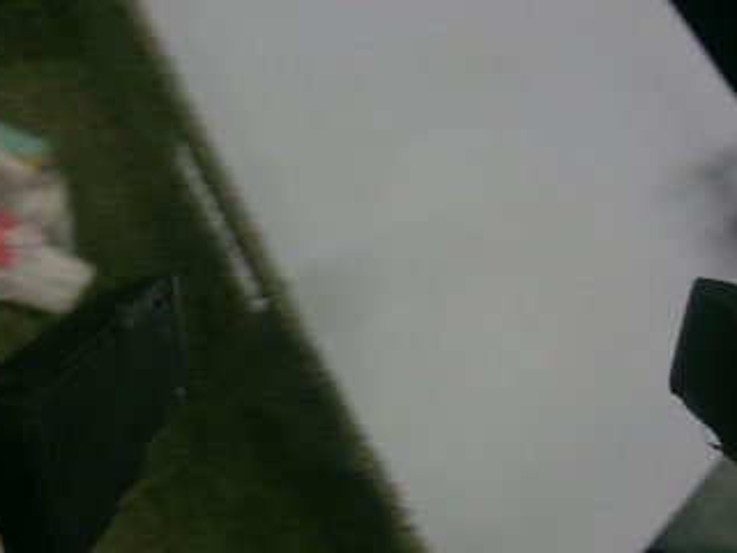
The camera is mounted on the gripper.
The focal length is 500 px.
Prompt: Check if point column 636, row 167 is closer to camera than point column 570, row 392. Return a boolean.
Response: false

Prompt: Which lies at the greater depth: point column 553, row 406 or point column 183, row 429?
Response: point column 553, row 406

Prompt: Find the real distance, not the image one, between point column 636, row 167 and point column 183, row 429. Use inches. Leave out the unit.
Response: 16.3

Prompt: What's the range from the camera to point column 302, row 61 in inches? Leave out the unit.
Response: 13.2

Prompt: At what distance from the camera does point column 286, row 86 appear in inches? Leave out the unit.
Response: 12.8

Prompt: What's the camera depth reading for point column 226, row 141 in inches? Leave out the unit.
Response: 11.7

